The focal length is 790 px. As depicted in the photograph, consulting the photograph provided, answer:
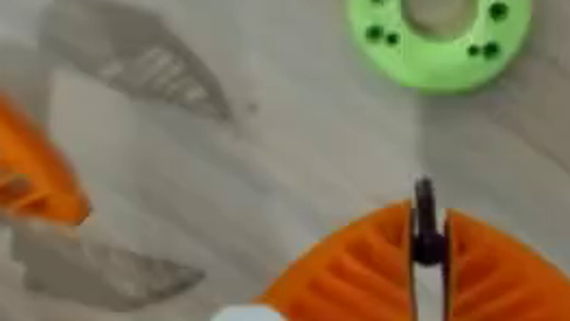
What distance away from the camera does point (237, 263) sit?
0.468 metres

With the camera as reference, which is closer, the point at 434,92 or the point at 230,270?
the point at 434,92

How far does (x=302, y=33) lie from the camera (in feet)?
1.364

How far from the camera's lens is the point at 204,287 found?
47.7 centimetres

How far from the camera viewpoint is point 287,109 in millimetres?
431

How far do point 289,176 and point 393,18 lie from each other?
4.31 inches

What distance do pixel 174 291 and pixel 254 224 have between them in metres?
0.068

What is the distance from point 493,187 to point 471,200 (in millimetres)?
14

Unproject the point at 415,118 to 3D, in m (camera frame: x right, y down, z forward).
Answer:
(0.069, -0.023, 0.418)

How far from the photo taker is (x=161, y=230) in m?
0.471

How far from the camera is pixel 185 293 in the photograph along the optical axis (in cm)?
48.1

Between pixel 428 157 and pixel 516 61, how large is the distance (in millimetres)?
69

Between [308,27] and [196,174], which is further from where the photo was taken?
[196,174]

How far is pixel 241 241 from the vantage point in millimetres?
462

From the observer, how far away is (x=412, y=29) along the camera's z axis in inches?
15.41

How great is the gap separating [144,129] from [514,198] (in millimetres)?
206

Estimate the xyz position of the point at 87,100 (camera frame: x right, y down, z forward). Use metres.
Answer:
(-0.104, -0.032, 0.453)

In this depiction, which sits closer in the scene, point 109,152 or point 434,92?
point 434,92

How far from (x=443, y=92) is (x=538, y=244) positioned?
0.102 m

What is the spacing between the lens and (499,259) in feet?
0.542

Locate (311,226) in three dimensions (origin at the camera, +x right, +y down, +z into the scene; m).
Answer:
(0.015, 0.038, 0.450)
